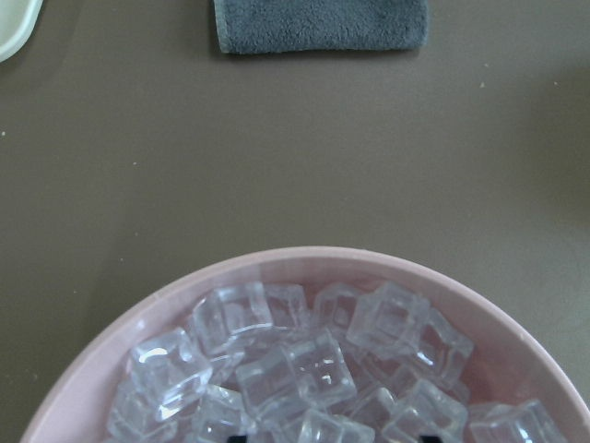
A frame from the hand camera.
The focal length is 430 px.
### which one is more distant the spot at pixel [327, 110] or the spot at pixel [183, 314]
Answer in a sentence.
Of the spot at pixel [327, 110] and the spot at pixel [183, 314], the camera is farther from the spot at pixel [327, 110].

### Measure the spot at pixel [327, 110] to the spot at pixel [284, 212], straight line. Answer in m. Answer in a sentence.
The vector from the spot at pixel [327, 110] to the spot at pixel [284, 212] has a length of 0.066 metres.

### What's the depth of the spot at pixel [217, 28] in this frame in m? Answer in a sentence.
The spot at pixel [217, 28] is at a depth of 0.239 metres.

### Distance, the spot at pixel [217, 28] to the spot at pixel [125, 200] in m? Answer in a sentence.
A string stretched from the spot at pixel [217, 28] to the spot at pixel [125, 200] would measure 0.109 metres.

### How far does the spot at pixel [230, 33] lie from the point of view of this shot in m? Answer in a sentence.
The depth of the spot at pixel [230, 33] is 0.239 metres.

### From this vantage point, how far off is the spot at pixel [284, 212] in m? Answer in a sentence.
The distance from the camera to the spot at pixel [284, 212] is 0.242 metres.

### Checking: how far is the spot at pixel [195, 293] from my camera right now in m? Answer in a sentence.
The depth of the spot at pixel [195, 293] is 0.152 metres.

